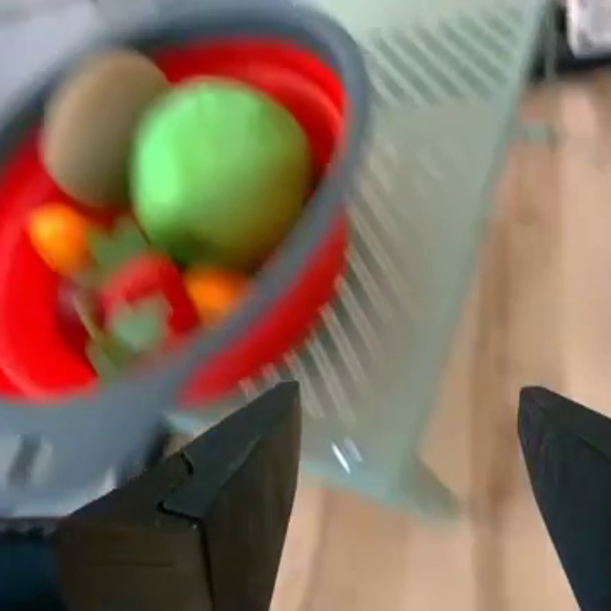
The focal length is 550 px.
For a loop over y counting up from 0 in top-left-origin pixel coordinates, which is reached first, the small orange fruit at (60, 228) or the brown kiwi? the brown kiwi
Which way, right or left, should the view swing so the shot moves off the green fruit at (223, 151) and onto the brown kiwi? left
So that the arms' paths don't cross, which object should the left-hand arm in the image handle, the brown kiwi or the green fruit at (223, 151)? the brown kiwi
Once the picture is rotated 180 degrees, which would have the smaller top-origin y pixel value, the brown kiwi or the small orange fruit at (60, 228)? the small orange fruit
